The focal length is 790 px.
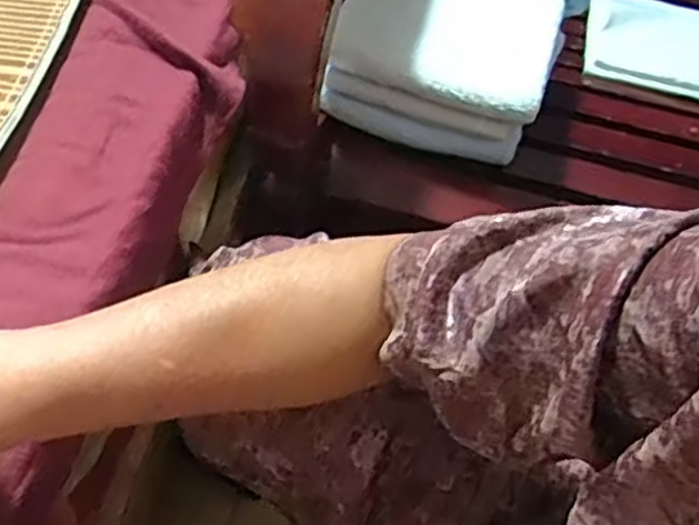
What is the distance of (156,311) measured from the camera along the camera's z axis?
0.393 m

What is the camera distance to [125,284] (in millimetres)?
524

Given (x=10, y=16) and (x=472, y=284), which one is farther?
(x=10, y=16)

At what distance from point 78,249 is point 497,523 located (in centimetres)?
31.5

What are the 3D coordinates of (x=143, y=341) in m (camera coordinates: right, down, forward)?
(-0.101, 0.039, 0.382)

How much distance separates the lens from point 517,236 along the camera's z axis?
1.216 feet

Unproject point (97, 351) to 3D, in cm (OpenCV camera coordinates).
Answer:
(-12.3, 4.3, 37.8)

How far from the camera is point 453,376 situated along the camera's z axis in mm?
363

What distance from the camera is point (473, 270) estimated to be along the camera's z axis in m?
0.370

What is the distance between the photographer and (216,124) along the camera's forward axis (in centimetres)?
61.6

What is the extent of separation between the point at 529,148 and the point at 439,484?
37.6 centimetres

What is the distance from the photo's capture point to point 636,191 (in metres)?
0.739

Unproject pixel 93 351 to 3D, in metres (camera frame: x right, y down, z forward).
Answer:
(-0.124, 0.043, 0.377)

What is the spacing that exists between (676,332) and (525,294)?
0.213ft

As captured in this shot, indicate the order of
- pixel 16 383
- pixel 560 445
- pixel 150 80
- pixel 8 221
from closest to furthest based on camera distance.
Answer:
pixel 560 445
pixel 16 383
pixel 8 221
pixel 150 80

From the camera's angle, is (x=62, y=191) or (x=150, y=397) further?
(x=62, y=191)

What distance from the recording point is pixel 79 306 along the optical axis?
0.496 metres

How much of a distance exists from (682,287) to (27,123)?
1.469 feet

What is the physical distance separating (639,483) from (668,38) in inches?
30.23

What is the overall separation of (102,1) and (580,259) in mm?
459

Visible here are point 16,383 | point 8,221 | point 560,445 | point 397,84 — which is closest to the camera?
point 560,445

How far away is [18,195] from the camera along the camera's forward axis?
1.728 feet

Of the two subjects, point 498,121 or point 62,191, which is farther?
point 498,121
